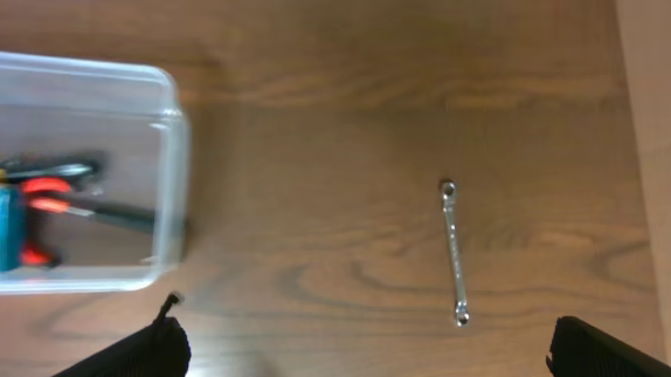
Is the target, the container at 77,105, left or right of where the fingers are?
left
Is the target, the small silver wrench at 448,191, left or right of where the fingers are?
right
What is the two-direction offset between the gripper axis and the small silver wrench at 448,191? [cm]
right: 9.5 centimeters, then down: 9.7 centimeters
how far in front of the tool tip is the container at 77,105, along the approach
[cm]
32.5 centimeters
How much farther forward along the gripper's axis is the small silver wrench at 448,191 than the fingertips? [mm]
348 millimeters
